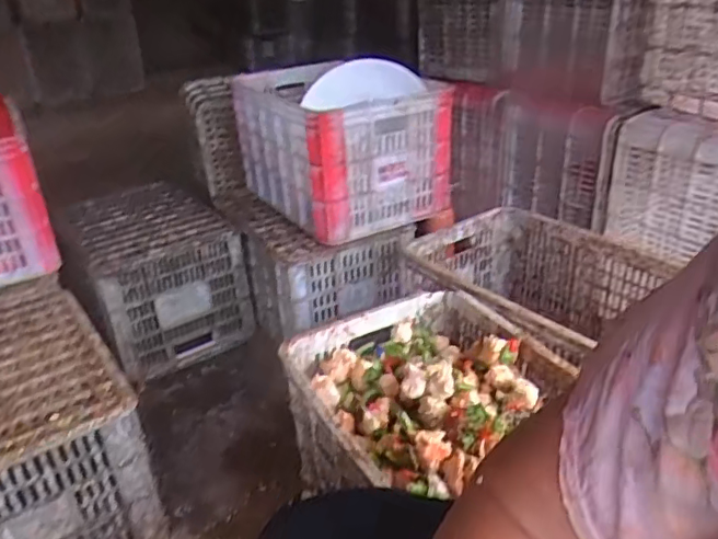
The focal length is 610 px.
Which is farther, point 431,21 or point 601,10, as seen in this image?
point 431,21

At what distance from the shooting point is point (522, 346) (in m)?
0.955

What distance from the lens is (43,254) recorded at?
1.273 metres

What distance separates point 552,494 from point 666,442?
82 millimetres

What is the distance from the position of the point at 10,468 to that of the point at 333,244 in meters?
0.727

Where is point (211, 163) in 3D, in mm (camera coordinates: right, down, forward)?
(-411, -295, 1710)

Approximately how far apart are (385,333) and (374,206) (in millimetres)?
358

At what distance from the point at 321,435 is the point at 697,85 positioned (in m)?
0.981

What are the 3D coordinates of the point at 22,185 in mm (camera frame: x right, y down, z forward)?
(-653, -162, 1190)

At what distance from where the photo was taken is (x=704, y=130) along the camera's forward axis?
118.3cm

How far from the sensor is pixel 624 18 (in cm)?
129.6

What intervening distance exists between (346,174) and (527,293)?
568mm

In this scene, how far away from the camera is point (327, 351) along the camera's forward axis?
105.5 centimetres

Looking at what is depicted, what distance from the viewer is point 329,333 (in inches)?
41.02

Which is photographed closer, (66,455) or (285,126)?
(66,455)

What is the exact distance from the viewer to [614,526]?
0.793 ft

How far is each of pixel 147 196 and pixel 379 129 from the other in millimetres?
684

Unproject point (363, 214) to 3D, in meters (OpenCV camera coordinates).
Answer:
(0.011, -0.120, 1.334)

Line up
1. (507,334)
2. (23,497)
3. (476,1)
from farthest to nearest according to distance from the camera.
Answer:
1. (476,1)
2. (507,334)
3. (23,497)

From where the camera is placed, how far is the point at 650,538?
22.9 centimetres

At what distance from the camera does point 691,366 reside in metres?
0.198

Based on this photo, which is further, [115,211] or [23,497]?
[115,211]

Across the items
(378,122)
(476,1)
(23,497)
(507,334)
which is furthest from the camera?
(476,1)
